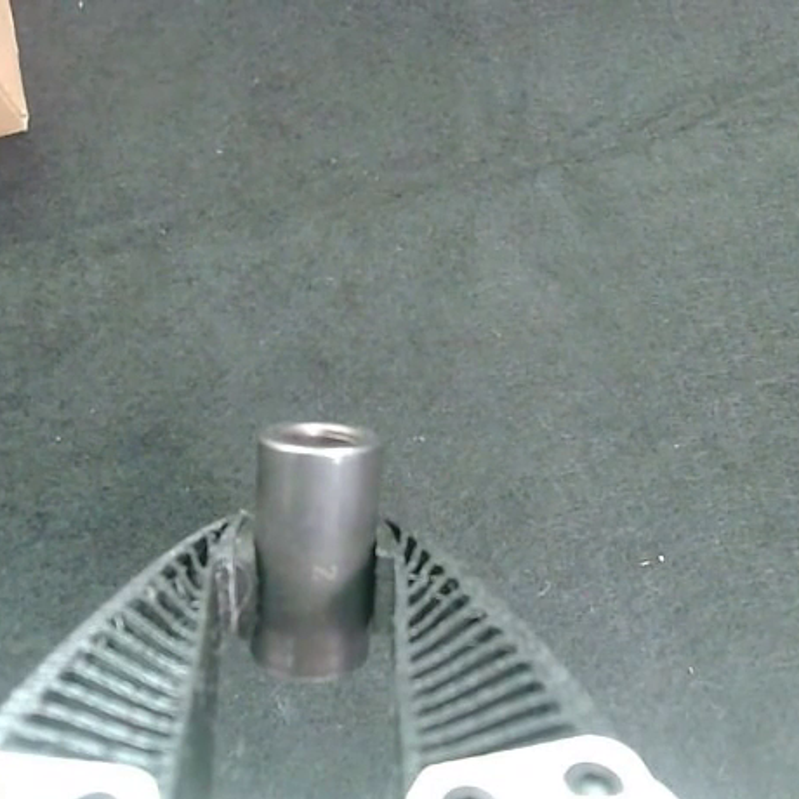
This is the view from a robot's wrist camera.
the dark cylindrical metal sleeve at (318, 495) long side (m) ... 0.039
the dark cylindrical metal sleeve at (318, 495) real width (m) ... 0.018
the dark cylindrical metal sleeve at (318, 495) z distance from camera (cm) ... 11.6
